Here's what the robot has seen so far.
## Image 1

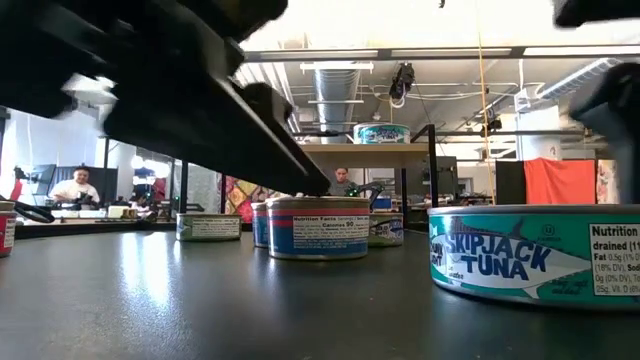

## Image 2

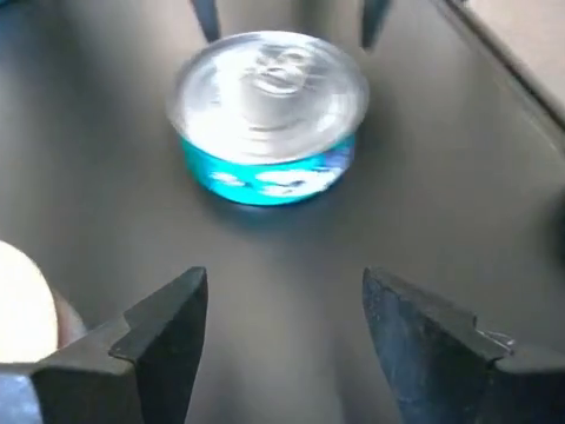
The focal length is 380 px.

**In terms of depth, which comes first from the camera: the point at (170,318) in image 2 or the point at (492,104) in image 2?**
the point at (170,318) in image 2

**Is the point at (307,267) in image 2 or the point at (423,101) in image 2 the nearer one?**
the point at (307,267) in image 2

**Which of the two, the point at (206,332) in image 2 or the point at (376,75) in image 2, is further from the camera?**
the point at (376,75) in image 2

